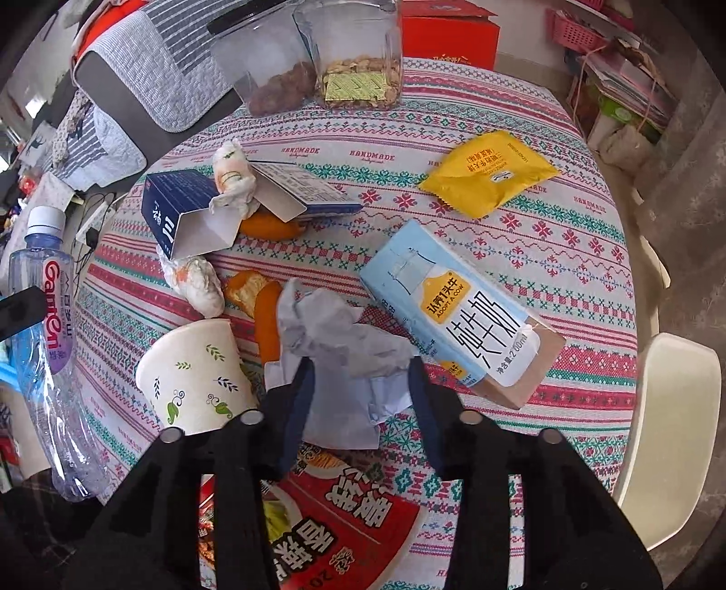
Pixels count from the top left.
Prompt: Guess how far the surface at <380, 530> is from the lens.
Response: 0.090 m

Prompt: Guess how far the surface at <252, 404> is from the lens.
Response: 0.143 m

Prompt: Guess how far the surface at <334, 507> is from the lens.
Response: 0.095 m

Prompt: Guess how far the surface at <154, 171> is from the lens.
Response: 0.287 m

Prompt: Guess how far the surface at <288, 78> is from the lens.
Response: 0.238 m

Prompt: Guess how far the surface at <325, 454> is from the lens.
Response: 0.119 m

